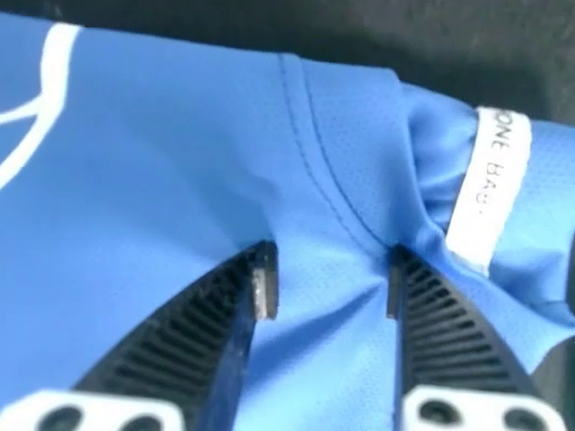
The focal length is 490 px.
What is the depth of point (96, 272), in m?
0.131
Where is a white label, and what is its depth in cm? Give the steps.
Position in the image: (494, 146)
Endpoints: (470, 266), (509, 110)
Size in pixels = √((509 − 470)² + (266 − 110)²) = 161 px
True size ≈ 4.0 cm
Depth = focal length × true size / size in pixels = 490 × 4.0 / 161 = 12.2 cm
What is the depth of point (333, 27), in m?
0.123
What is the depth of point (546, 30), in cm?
12.3
